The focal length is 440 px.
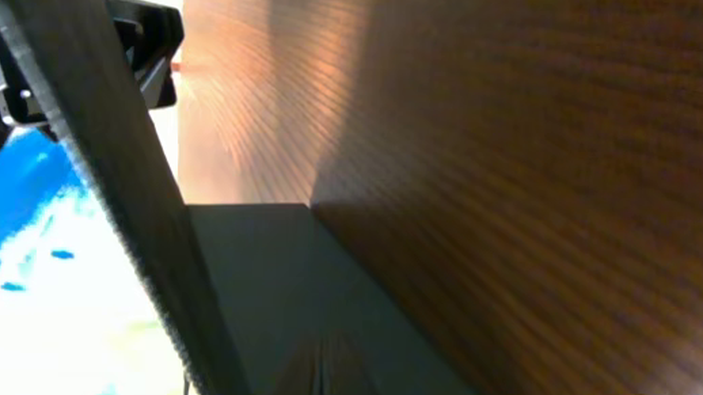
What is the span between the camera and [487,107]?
0.505ft

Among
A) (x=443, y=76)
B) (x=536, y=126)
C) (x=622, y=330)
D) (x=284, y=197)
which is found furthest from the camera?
(x=284, y=197)

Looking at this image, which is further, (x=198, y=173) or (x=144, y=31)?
(x=198, y=173)

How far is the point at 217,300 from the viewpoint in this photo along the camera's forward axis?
17.8 centimetres

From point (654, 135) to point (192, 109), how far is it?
670mm

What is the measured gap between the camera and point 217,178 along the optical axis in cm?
53.3

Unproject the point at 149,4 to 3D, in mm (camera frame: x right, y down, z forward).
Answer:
(-100, -95, 210)

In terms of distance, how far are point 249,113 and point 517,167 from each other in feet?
1.01

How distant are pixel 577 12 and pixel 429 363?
129 mm

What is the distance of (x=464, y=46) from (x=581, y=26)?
45mm

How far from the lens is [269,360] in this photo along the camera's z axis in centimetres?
15.6

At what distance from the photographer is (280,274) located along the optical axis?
8.25 inches

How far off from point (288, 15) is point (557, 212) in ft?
0.81

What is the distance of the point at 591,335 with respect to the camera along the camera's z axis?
0.12 metres

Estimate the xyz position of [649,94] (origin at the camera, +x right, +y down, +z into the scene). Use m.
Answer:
(0.070, -0.025, 0.110)

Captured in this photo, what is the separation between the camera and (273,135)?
0.35 meters

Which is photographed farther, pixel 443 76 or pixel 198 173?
pixel 198 173

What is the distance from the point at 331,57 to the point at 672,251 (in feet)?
0.64

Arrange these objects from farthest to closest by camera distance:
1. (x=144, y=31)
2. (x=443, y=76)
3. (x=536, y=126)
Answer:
(x=144, y=31) > (x=443, y=76) > (x=536, y=126)

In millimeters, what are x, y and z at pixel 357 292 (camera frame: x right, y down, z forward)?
(2, 45, 210)

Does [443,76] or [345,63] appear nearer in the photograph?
[443,76]

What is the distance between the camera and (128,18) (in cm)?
21.0

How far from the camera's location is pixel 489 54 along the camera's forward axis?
153 millimetres
